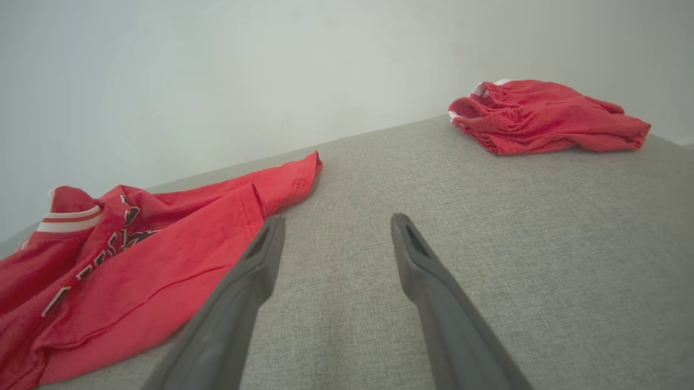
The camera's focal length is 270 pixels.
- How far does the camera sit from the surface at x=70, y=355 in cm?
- 17.7cm.
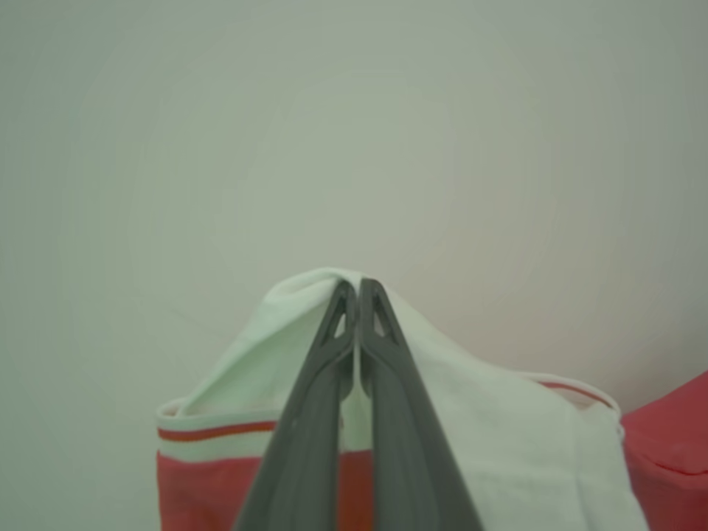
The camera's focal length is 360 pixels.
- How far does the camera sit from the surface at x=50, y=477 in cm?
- 25.0cm.
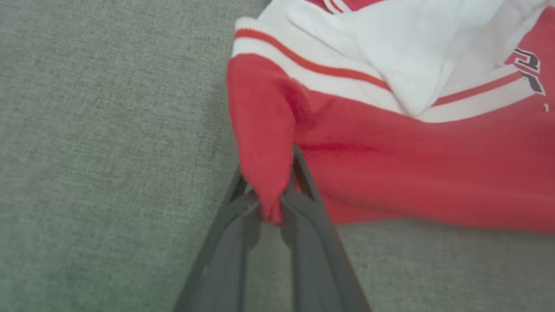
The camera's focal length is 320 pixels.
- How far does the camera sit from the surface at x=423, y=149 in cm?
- 14.4cm.
